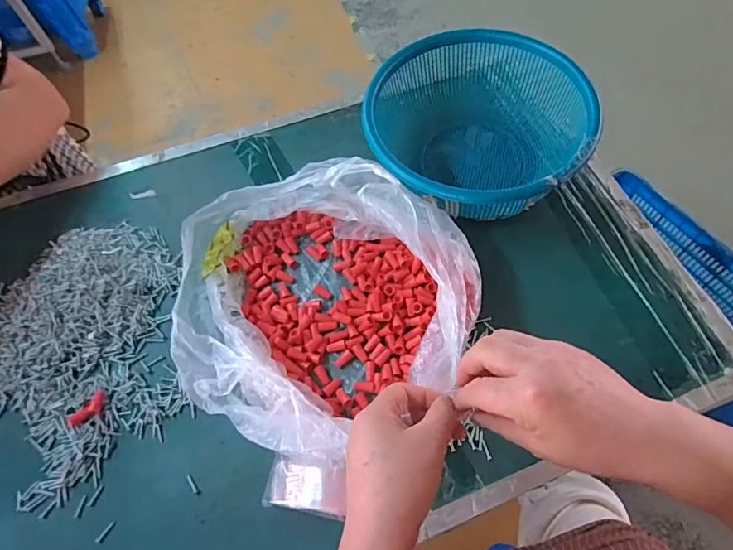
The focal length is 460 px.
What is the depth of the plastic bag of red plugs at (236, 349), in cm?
52.3
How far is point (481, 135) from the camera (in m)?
0.557
